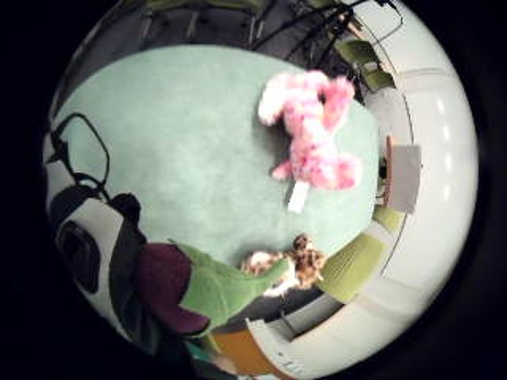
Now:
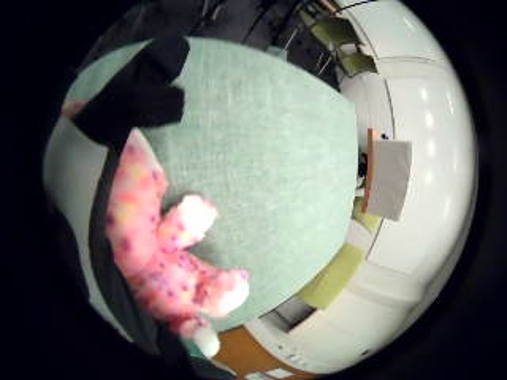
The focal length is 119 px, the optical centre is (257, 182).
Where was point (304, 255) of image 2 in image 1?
[349, 199]
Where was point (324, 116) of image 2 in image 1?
[355, 121]
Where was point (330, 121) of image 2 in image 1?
[358, 124]
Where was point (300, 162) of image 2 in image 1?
[346, 139]
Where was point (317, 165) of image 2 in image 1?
[353, 144]
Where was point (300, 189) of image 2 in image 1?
[347, 152]
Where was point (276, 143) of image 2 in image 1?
[339, 128]
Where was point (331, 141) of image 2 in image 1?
[359, 135]
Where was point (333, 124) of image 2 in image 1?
[359, 126]
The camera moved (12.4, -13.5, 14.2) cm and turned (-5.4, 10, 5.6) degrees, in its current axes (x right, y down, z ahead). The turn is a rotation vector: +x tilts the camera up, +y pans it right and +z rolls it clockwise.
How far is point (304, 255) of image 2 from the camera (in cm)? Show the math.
Match in image 1: (349, 199)
Lens distortion: too large to triangulate
Estimated depth ≈ 18.4 cm
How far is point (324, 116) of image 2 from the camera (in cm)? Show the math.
Match in image 1: (355, 121)
Lens distortion: too large to triangulate
Estimated depth ≈ 14.6 cm
